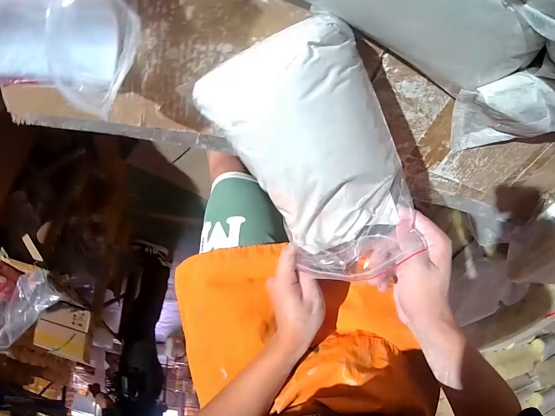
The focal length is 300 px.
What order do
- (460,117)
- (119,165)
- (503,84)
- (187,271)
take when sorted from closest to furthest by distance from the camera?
(503,84) → (460,117) → (187,271) → (119,165)

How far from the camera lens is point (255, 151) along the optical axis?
27.3cm

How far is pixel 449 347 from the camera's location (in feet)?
0.806

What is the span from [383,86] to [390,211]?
0.133 meters

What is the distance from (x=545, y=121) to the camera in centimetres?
23.2

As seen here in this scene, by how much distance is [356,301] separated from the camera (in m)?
0.390

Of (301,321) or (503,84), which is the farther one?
(301,321)

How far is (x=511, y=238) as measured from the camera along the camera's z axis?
55.1 cm

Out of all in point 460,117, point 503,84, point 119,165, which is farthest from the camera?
point 119,165

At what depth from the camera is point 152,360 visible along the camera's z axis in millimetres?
1486

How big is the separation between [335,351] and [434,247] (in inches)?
7.65

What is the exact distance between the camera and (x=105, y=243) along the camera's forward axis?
1415 millimetres

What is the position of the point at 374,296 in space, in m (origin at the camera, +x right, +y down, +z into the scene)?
(0.132, 0.120, 0.387)

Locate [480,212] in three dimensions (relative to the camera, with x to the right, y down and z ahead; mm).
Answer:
(358, 5, 450)

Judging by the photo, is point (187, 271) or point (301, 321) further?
point (187, 271)

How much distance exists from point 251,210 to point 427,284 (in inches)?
12.18

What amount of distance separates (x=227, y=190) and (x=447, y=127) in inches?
14.21

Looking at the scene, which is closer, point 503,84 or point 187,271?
point 503,84

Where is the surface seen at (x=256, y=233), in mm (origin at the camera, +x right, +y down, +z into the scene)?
(-33, 41, 477)

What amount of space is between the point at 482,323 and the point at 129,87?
1089 mm

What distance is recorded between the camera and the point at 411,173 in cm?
38.0

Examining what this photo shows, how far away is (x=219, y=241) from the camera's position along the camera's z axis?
1.555 feet

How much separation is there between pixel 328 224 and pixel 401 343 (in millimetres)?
240
